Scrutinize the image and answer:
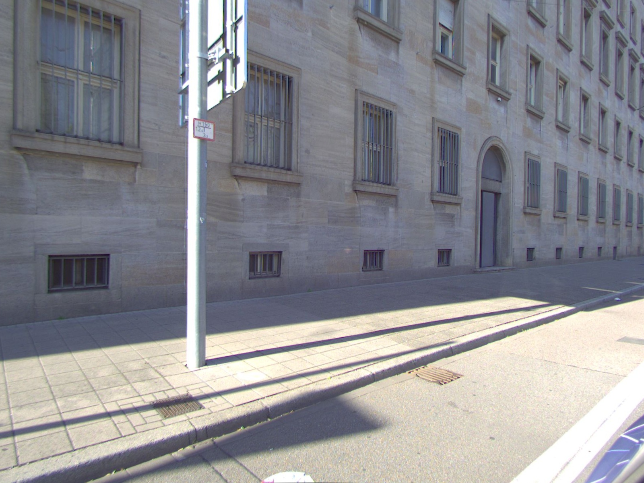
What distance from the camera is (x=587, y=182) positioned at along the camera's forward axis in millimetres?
20979

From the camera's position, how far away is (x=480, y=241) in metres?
14.0

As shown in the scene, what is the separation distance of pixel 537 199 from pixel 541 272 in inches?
156

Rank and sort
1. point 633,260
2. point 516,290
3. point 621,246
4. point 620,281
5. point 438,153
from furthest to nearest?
point 621,246 > point 633,260 > point 620,281 > point 438,153 > point 516,290

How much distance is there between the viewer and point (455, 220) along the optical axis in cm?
1284

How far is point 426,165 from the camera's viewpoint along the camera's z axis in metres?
11.8

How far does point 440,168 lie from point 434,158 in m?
0.40

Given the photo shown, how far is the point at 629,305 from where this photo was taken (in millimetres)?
9167

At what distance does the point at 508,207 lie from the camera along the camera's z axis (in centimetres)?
1551

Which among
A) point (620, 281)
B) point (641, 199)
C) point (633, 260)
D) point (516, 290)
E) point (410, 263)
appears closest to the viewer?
point (516, 290)

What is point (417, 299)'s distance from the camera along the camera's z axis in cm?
836

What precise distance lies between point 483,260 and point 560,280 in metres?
2.74

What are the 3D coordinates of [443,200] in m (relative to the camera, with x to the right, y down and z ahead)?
(3.92, -1.22, 12.22)

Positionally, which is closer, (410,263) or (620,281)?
(410,263)

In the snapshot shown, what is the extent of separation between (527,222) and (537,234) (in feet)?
3.55

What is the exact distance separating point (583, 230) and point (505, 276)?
1148 centimetres

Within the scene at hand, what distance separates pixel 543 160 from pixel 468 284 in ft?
32.7

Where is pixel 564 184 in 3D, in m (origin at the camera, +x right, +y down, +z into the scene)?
(11.74, -2.56, 18.83)

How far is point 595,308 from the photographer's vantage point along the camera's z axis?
8.76 metres

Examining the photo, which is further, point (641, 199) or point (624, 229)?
point (641, 199)

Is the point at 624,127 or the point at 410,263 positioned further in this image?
the point at 624,127

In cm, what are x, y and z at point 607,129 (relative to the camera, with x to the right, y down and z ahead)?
(1739, -640, 2378)

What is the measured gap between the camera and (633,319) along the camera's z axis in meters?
7.53
